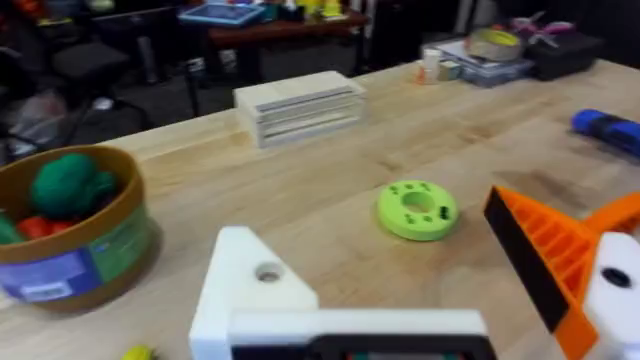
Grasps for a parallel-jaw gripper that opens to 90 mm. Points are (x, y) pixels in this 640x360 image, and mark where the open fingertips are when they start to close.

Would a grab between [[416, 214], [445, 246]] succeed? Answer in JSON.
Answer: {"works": true}

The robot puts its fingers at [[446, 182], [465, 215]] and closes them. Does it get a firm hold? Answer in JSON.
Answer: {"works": false, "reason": "misses"}

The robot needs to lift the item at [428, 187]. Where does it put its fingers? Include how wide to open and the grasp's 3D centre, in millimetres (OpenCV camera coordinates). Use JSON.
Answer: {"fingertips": [[367, 214], [419, 211]], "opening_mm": 60, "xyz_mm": [88, 34, 421]}

